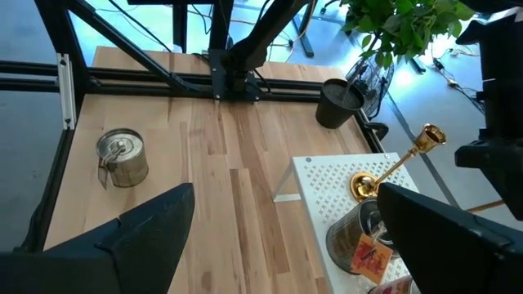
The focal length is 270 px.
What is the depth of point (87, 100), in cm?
61.7
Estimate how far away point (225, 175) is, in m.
0.587
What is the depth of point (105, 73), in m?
0.655
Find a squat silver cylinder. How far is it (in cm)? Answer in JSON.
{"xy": [120, 148], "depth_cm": 46.3}
